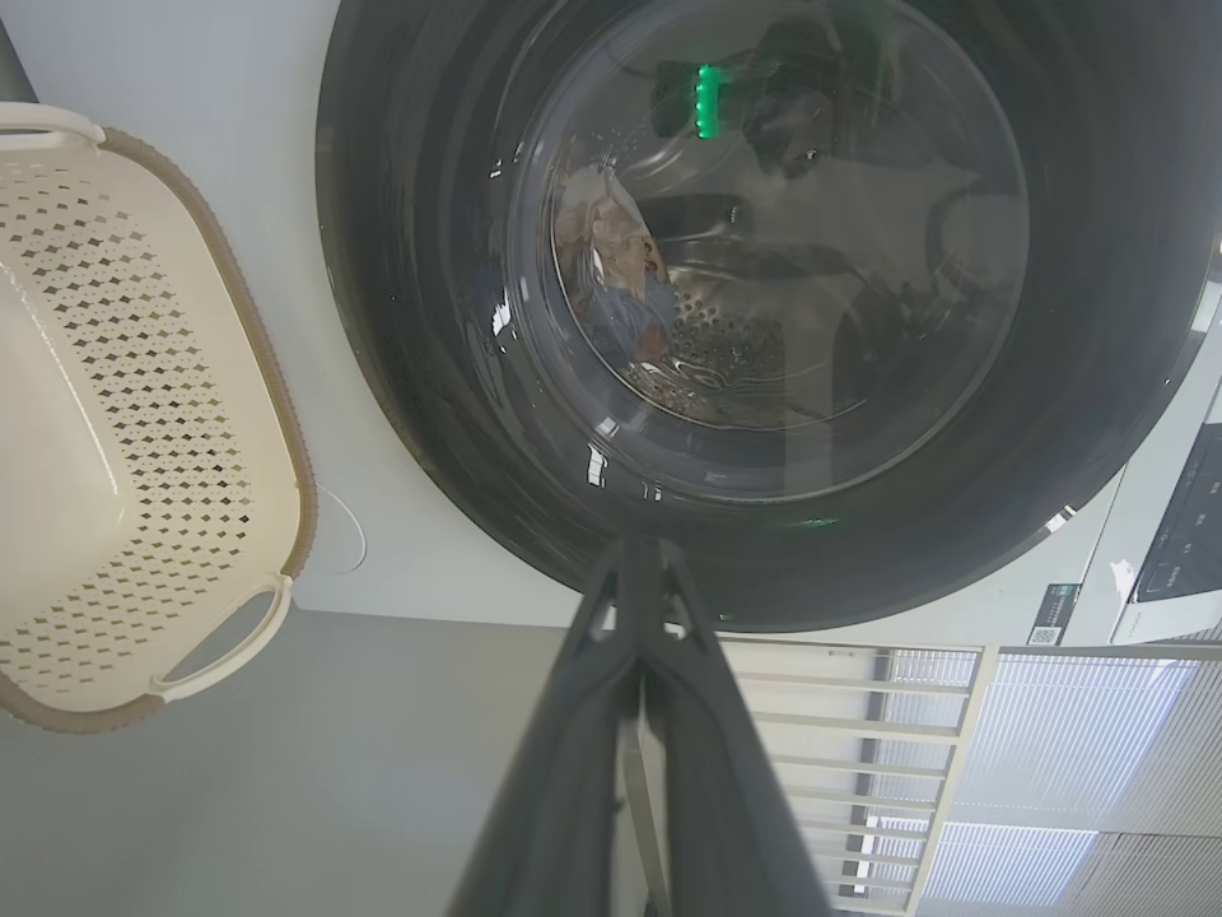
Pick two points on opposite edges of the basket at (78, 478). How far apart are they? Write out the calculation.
Real size ~ 29.7 cm
Endpoints: (78, 116), (78, 731)
Apparent size = 731 - 116 = 615 px
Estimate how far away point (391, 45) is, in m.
0.291
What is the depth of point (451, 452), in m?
0.391
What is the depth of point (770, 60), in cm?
31.9
